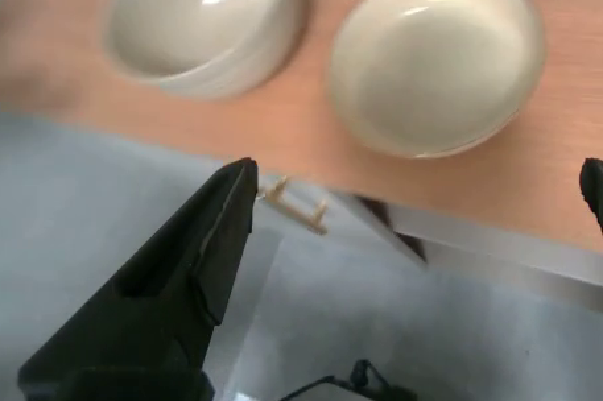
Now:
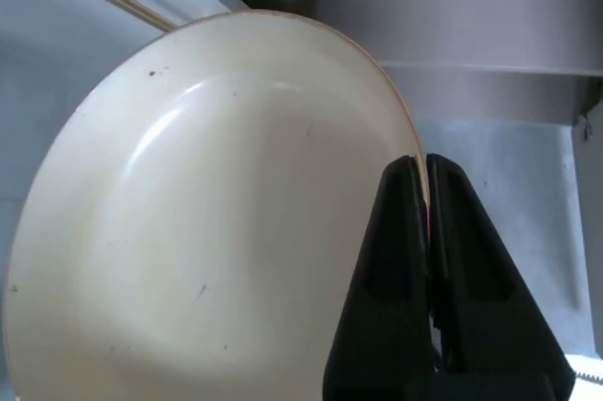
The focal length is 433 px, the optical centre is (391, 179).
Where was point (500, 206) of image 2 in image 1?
[541, 381]
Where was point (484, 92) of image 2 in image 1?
[540, 270]
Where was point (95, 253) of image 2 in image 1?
out of view
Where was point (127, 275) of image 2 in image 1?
out of view
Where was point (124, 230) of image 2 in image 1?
out of view
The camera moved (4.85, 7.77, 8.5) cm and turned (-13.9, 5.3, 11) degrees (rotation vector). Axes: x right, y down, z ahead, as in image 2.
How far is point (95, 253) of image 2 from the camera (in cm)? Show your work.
In image 1: out of view, so can't triangulate
Depth by eye ≈ 17.8 cm
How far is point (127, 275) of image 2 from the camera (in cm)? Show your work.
In image 1: out of view, so can't triangulate
Depth by eye ≈ 18.0 cm
